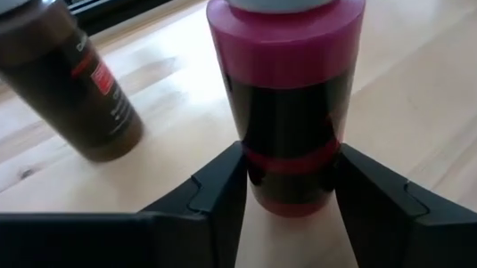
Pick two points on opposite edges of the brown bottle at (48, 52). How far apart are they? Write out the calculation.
Actual span ≈ 3.5 cm
Opposite edges: (12, 89), (77, 25)
Apparent span = √((77 - 12)² + (89 - 25)²) = 91 px
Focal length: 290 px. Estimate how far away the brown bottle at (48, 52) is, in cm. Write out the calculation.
Distance = focal length × actual span / apparent span = 290 × 3.5 / 91 = 11.2 cm
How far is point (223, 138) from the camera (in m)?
0.153
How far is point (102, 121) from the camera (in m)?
0.136
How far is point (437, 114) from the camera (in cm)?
15.1
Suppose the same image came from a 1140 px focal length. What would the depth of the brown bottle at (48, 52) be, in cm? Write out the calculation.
Distance = focal length × actual span / apparent span = 1140 × 3.5 / 91 = 43.8 cm
